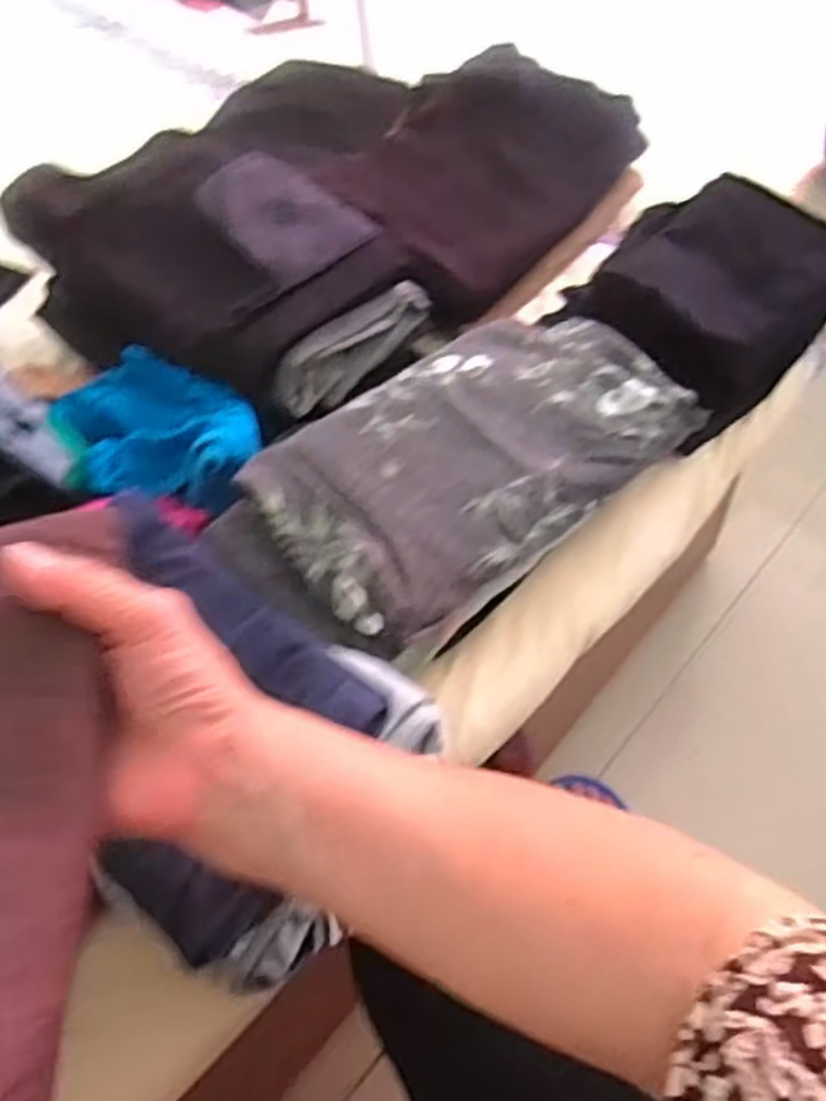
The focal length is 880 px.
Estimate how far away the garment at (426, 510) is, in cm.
63.5
